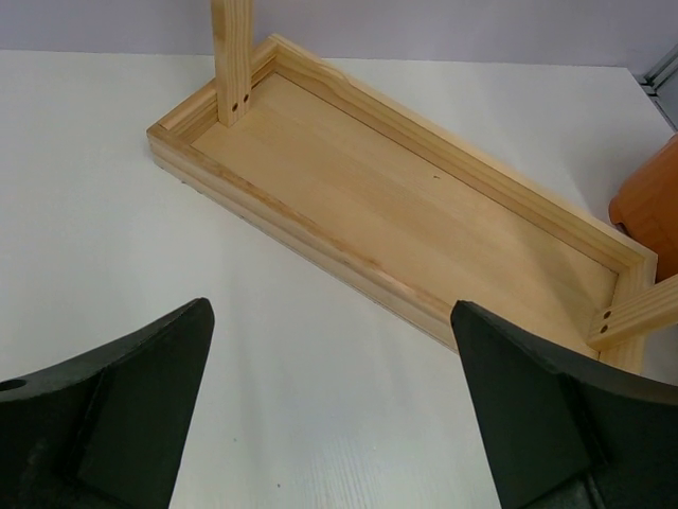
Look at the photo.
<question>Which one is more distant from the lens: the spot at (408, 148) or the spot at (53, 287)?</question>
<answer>The spot at (408, 148).</answer>
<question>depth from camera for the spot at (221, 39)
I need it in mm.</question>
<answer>About 416 millimetres.</answer>
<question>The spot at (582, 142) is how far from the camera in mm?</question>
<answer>About 655 millimetres.</answer>
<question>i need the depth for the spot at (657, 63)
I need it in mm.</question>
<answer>About 802 millimetres.</answer>
